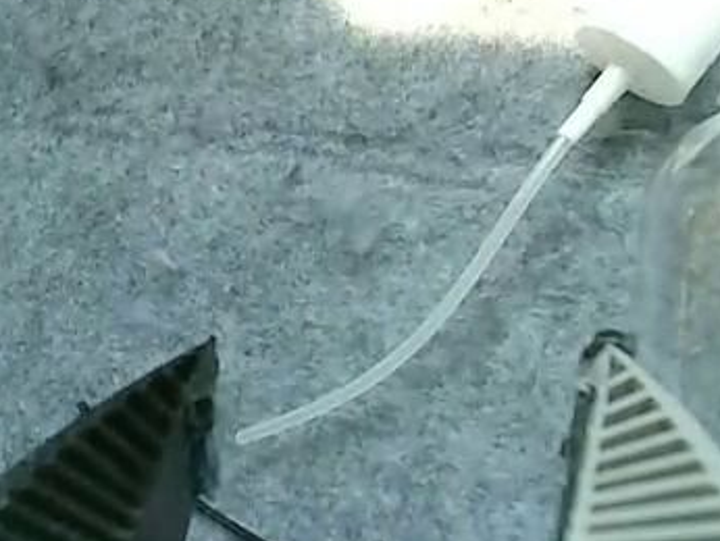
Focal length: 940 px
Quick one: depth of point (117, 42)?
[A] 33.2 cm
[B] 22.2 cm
[B] 22.2 cm
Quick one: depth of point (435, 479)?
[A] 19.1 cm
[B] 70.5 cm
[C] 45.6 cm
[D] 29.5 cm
[A] 19.1 cm
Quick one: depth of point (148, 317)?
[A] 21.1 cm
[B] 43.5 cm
[A] 21.1 cm
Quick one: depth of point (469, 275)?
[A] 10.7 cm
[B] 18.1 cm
[B] 18.1 cm
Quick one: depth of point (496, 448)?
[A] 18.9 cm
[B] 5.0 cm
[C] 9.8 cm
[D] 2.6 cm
[A] 18.9 cm
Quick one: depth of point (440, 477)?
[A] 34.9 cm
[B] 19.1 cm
[B] 19.1 cm
